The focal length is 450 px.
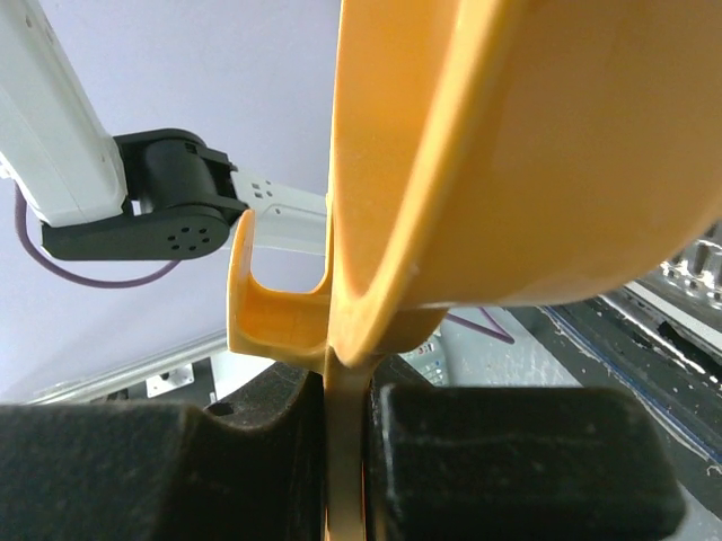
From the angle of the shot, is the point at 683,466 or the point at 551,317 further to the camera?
the point at 551,317

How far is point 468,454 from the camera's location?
0.117ft

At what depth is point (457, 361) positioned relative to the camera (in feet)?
2.793

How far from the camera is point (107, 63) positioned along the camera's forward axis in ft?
2.104

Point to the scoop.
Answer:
(530,148)

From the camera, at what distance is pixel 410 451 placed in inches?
1.42

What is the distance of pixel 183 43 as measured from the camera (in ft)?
2.152

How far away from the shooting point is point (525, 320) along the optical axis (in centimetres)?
50.4

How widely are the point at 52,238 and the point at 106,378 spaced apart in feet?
2.229

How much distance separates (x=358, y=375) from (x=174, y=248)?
1.137ft

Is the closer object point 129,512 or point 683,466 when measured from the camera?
point 129,512

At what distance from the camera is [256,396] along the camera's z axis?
0.276 ft

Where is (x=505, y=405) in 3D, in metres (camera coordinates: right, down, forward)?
(0.012, 0.012, 0.039)

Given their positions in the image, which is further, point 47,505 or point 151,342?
point 151,342

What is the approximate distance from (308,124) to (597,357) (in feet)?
1.933

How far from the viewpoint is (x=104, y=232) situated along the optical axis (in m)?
0.343

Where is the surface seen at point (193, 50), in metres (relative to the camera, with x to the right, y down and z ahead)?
(-0.266, -0.328, 0.664)

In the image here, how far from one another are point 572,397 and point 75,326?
984mm
